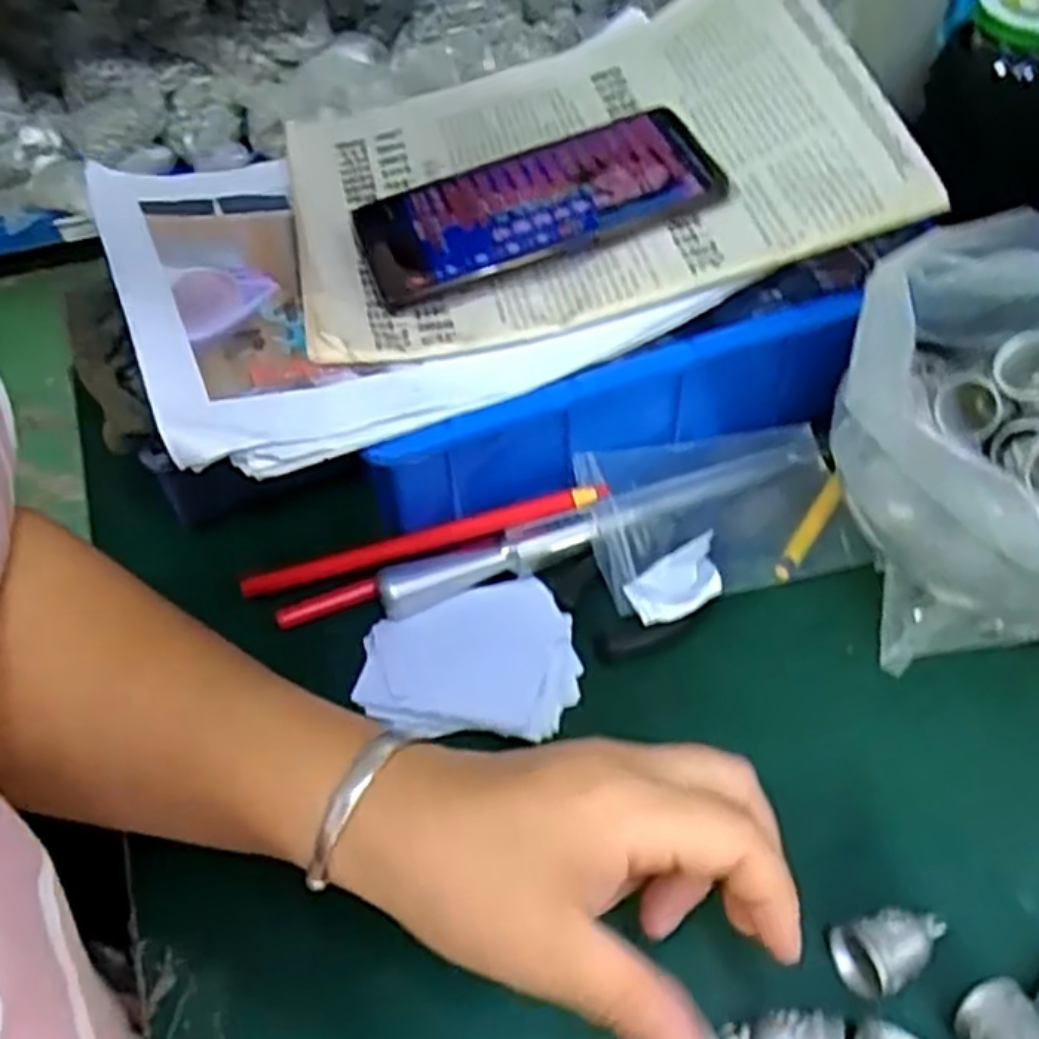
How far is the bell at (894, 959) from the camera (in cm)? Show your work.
Edge pixels: (826, 934), (945, 933)
True span parallel to the image plane ~ 4.0 cm
Span in the image = sqrt((945 - 826)**2 + (934 - 933)**2) = 119 px
Focal length ~ 940 px
Distance from the camera = focal length * true span / span in the image = 940 * 4.0 / 119 = 31.6 cm
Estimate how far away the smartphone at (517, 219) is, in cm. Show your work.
Edge pixels: (367, 265), (707, 151)
True span parallel to the image plane ~ 16.5 cm
Span in the image = sqrt((707 - 367)**2 + (265 - 151)**2) = 359 px
Distance from the camera = focal length * true span / span in the image = 940 * 16.5 / 359 = 43.2 cm
